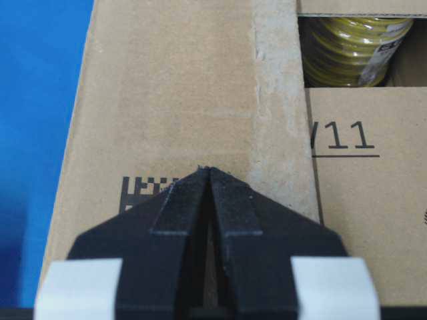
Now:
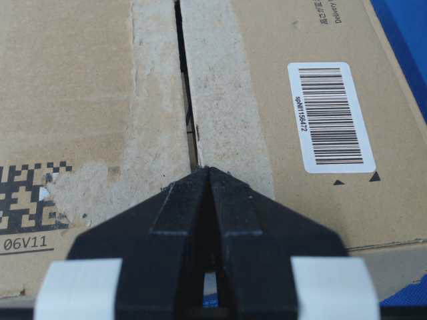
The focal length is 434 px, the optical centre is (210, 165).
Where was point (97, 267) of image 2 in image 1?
on the gripper
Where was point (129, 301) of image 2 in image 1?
on the gripper
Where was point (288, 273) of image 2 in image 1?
on the gripper
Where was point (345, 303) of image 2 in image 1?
on the gripper
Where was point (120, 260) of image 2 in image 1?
on the gripper
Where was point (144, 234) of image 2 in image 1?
on the gripper
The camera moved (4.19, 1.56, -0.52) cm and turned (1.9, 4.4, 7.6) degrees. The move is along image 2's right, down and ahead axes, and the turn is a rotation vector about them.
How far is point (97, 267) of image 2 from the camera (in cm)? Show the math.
Same point in image 1: it moves with the camera, so can't triangulate
Estimated depth ~ 8.2 cm
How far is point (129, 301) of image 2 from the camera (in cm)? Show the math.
Same point in image 1: it moves with the camera, so can't triangulate
Estimated depth ~ 7.7 cm
